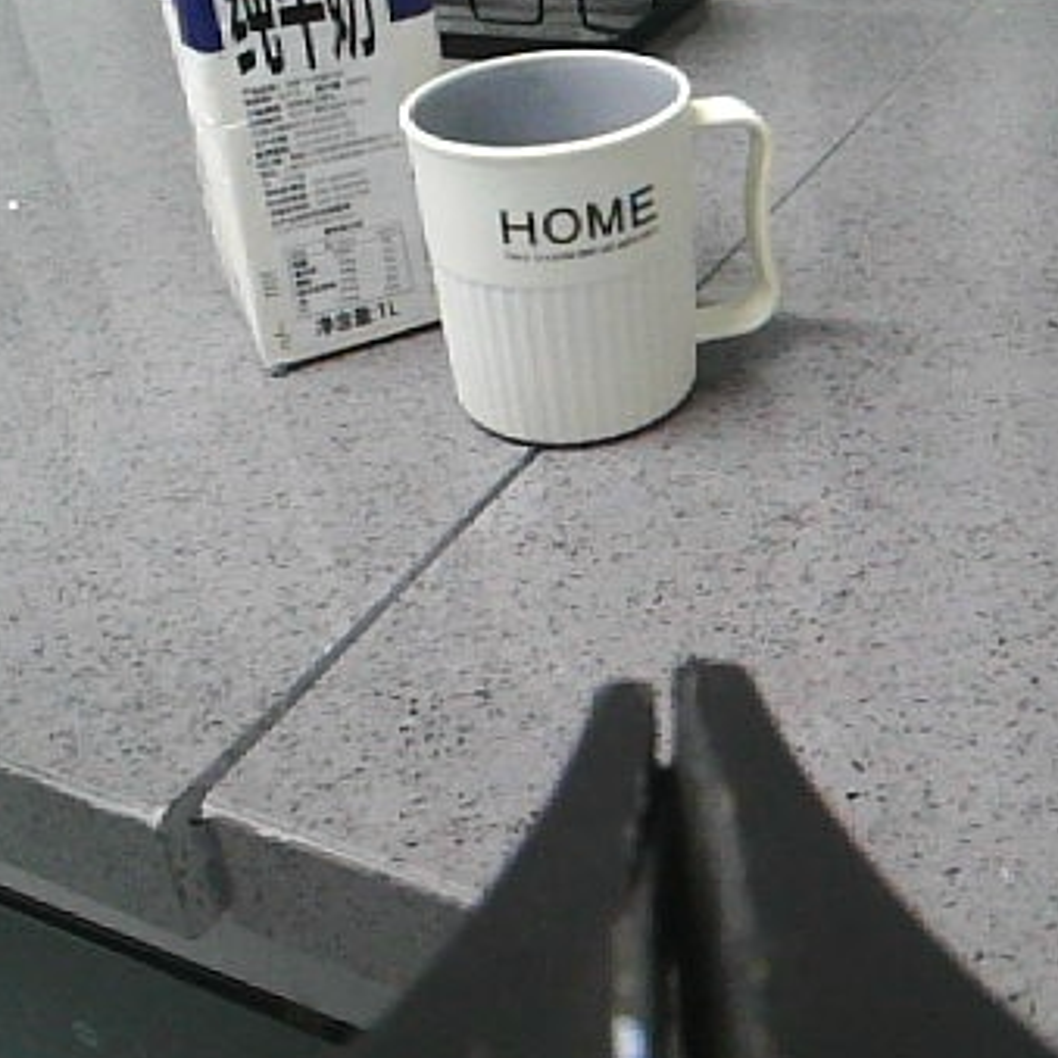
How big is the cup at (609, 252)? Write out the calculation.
True span ≈ 11.5 cm
Edge pixels: (569, 50), (645, 429)
Span in pixels = √((645 - 569)² + (429 - 50)²) = 387 px
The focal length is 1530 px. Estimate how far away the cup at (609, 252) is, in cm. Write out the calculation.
Depth = focal length · true span / span in pixels = 1530 · 11.5 / 387 = 45.5 cm
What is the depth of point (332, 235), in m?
0.490
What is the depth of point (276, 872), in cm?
33.8
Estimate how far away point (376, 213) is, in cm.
49.3
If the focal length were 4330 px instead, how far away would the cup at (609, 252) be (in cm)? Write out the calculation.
Depth = focal length · true span / span in pixels = 4330 · 11.5 / 387 = 128.7 cm
